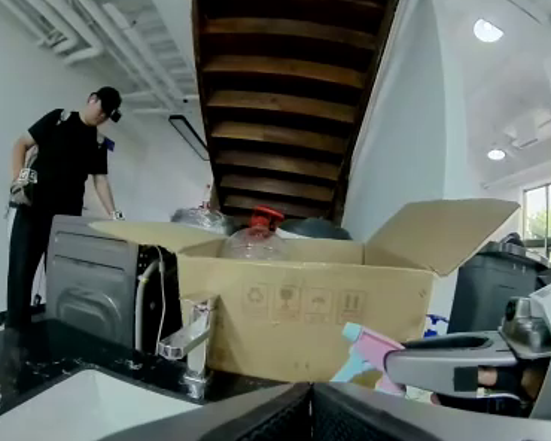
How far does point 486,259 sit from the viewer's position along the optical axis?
66.8 centimetres

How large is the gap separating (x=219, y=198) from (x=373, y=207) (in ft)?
5.700

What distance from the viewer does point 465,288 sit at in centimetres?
69.1

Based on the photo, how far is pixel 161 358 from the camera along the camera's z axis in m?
0.410

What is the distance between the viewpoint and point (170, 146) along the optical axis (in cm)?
320.5

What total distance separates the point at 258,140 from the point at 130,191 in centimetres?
187.6

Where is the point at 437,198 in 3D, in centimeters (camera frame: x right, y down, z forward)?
(54.9, -9.9, 67.3)

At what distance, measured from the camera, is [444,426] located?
0.040m

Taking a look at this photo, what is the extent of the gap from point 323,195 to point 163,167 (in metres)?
2.279

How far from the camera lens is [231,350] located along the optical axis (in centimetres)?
41.4

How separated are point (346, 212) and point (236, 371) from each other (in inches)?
87.27

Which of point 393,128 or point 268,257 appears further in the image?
point 393,128

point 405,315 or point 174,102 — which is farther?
point 174,102

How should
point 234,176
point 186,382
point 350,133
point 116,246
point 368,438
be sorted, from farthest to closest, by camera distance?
point 234,176
point 350,133
point 116,246
point 186,382
point 368,438

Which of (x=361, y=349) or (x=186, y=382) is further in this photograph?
(x=186, y=382)

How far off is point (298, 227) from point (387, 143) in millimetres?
801

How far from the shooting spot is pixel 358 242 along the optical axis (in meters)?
0.936

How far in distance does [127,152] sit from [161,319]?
2643mm

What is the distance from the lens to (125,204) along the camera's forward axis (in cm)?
269.5

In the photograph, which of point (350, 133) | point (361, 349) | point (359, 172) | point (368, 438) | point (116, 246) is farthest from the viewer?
point (359, 172)

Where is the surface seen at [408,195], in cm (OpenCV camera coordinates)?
(58.8, -13.2, 91.8)

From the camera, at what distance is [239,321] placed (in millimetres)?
410

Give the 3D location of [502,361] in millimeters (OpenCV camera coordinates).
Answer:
(149, 85, 83)
